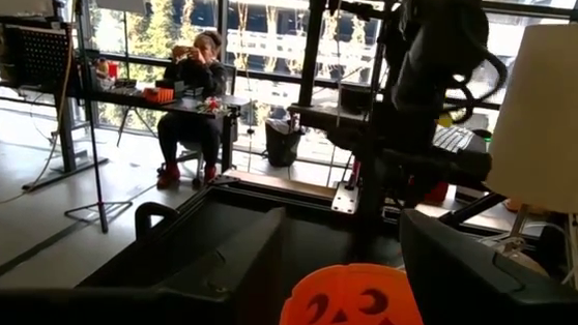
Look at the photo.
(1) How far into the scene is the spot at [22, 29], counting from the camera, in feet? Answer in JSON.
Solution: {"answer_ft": 6.4}
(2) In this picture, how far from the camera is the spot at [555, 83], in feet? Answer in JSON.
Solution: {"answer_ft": 1.4}
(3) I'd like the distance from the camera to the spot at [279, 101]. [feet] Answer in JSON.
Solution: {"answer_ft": 11.0}
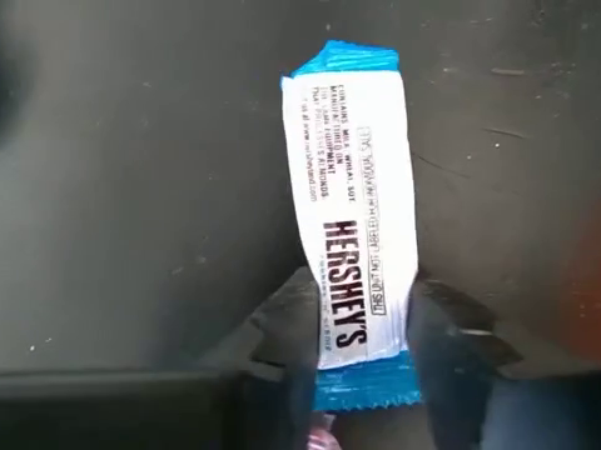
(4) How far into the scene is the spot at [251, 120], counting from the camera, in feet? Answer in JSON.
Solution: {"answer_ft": 0.4}
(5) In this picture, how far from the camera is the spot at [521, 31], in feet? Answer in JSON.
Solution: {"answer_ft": 0.3}
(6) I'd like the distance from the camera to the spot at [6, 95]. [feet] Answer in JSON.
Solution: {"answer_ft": 0.4}
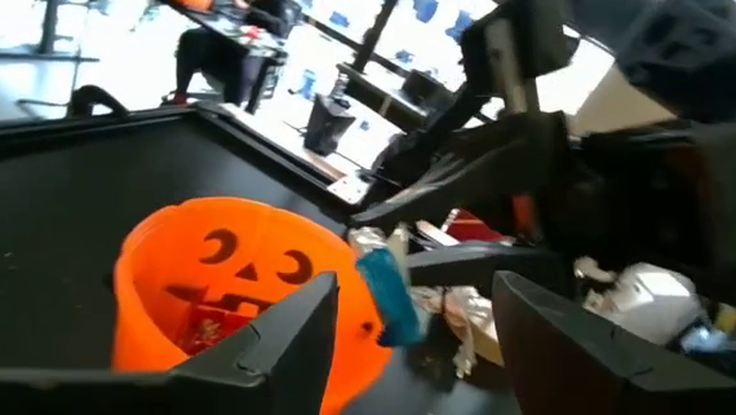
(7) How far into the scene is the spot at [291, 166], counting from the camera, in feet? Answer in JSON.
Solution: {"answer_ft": 2.4}
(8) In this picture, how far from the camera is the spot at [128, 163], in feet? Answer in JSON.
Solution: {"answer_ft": 1.7}
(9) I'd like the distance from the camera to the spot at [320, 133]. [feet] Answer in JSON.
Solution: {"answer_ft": 10.3}
